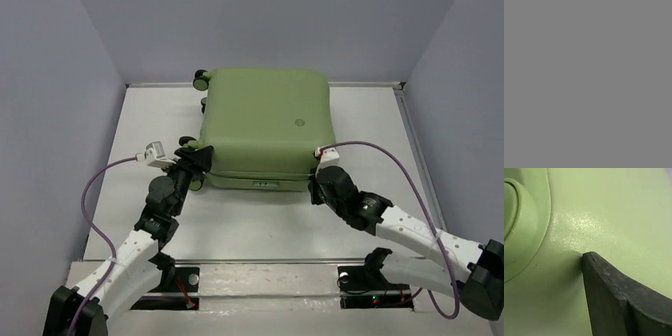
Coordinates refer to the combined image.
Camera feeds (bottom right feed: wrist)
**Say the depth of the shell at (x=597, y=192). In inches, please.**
It's 7.3 in away.

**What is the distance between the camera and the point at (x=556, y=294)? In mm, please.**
Approximately 154 mm.

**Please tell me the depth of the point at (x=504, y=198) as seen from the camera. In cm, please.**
13.4 cm, roughly.

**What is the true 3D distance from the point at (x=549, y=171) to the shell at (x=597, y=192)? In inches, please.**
It comes to 1.5 in.

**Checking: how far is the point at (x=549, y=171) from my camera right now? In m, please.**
Maybe 0.162 m.

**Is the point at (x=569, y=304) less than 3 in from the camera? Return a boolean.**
False

